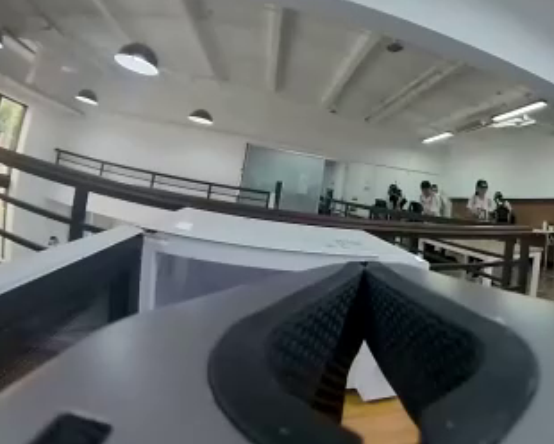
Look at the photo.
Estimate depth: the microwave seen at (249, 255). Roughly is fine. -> 0.4 m
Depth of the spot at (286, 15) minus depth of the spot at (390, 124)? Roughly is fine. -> -1.7 m
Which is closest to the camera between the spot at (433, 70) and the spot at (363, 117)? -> The spot at (433, 70)
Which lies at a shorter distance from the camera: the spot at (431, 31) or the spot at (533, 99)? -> The spot at (431, 31)
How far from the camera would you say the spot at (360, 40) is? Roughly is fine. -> 3.1 m
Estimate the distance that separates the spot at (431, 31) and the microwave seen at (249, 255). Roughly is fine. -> 1.6 m
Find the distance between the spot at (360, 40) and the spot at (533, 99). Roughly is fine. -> 3.0 m
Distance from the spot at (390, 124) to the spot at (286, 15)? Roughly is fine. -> 2.9 m
